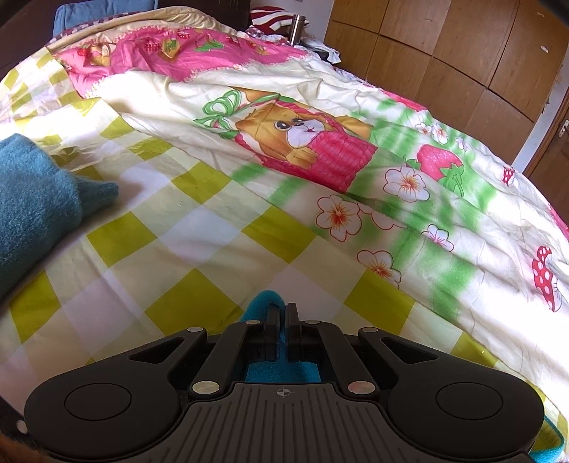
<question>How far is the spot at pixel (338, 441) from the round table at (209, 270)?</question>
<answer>I don't see any round table in this image.</answer>
<question>how much further is the cartoon quilt at (306, 135) than the spot at pixel (207, 267) from the cam</question>
<answer>roughly 11.7cm</answer>
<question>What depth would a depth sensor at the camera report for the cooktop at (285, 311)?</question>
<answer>No cooktop in view, so I can't say.</answer>
<question>What's the depth of the spot at pixel (228, 94) in this frame?</question>
<answer>roughly 37.3cm</answer>
<question>depth check: the bed at (199, 228) vs the spot at pixel (232, 62), which is farther</question>
<answer>the spot at pixel (232, 62)</answer>
